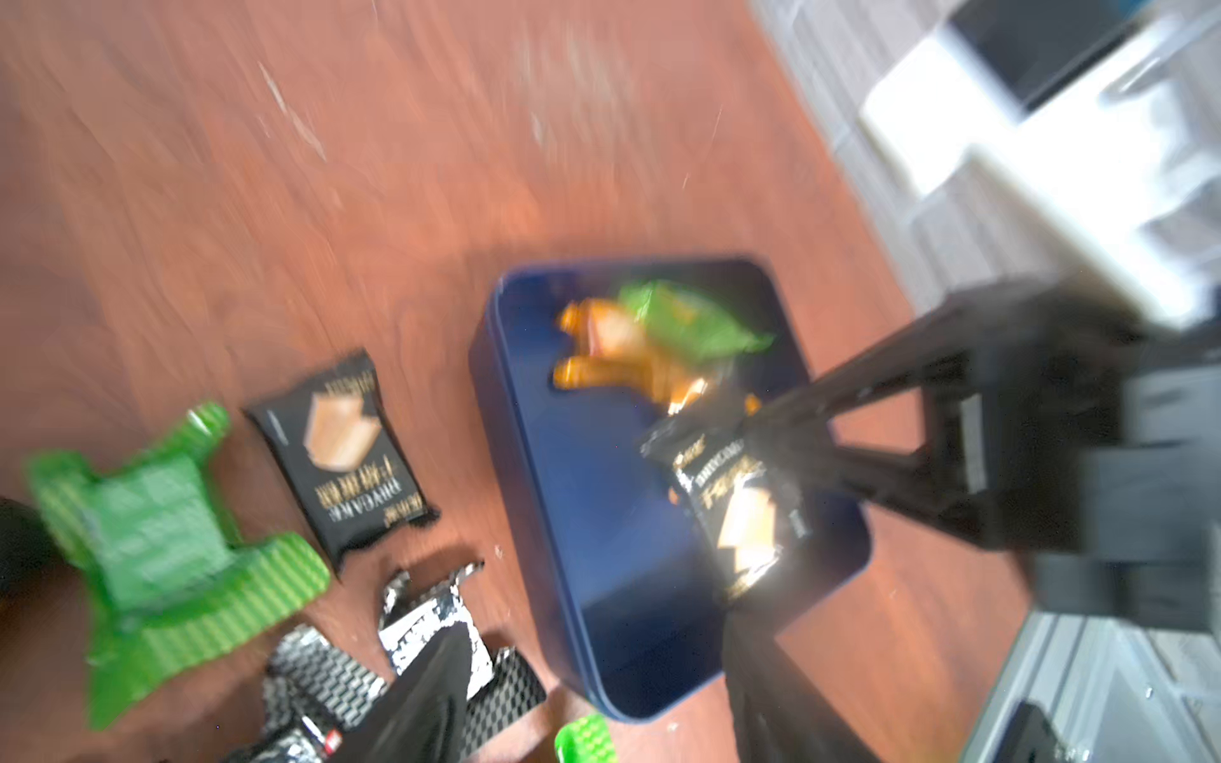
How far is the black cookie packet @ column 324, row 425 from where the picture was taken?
Roughly 0.187m.
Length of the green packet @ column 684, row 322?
around 0.086m
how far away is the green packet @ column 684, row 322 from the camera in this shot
Around 0.259m.
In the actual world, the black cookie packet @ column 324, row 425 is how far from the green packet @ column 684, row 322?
I get 0.193m.
